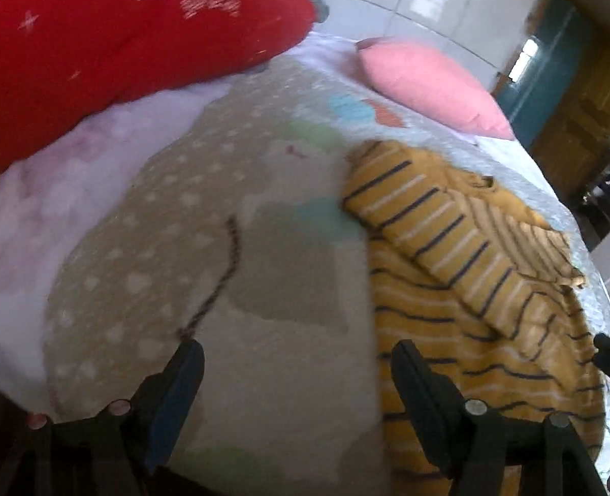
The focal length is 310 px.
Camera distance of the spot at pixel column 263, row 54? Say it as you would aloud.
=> Forty-eight centimetres.
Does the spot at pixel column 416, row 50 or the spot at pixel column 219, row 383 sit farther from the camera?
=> The spot at pixel column 416, row 50.
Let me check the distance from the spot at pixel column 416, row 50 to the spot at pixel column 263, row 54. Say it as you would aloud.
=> Thirty-six centimetres.
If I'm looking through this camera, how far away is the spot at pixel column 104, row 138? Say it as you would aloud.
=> Twenty-eight centimetres.
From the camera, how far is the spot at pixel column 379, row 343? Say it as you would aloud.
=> Twenty-one centimetres.
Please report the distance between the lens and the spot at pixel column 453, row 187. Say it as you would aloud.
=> Forty-two centimetres.
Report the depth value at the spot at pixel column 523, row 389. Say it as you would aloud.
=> Twenty-two centimetres.
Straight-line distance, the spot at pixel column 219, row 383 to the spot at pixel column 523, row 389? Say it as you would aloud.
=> Twenty-six centimetres.
